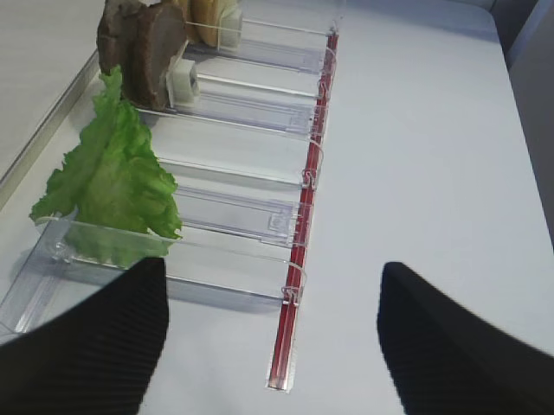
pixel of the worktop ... x=434, y=174
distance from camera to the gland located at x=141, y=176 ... not in the image
